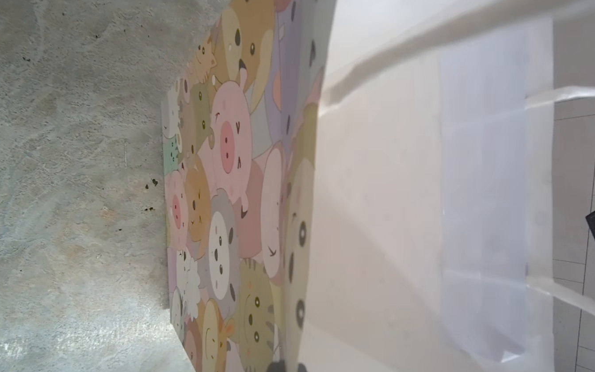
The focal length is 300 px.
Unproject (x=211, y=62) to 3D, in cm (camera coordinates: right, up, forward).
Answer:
(-4.9, 6.5, 17.0)

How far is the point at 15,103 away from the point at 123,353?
0.231 metres

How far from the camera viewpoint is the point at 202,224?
0.192 m

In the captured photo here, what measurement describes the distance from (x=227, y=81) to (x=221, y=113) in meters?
0.017

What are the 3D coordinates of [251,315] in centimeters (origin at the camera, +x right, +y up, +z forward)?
(-2.1, -5.4, 12.8)

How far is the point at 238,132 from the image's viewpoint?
0.461 feet

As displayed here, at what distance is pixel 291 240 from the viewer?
3.36 inches

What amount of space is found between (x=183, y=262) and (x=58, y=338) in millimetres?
139

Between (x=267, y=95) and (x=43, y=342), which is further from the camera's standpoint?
(x=43, y=342)

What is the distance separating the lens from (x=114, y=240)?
0.909 ft

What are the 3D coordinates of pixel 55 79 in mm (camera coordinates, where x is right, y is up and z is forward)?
(-209, 85, 252)

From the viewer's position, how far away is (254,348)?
12.4cm

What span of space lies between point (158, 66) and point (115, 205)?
137mm

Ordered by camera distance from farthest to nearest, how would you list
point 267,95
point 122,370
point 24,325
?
point 122,370 → point 24,325 → point 267,95

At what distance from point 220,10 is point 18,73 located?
7.93 inches

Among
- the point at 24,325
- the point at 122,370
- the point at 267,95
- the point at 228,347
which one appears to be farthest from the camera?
the point at 122,370

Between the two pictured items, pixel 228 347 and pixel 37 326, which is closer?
pixel 228 347

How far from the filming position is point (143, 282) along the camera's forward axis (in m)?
0.292

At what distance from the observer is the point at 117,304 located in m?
0.278

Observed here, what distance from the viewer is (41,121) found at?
0.247 meters

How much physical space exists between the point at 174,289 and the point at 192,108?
0.158 metres

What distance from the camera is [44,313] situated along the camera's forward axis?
24.5 centimetres

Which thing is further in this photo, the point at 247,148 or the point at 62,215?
the point at 62,215
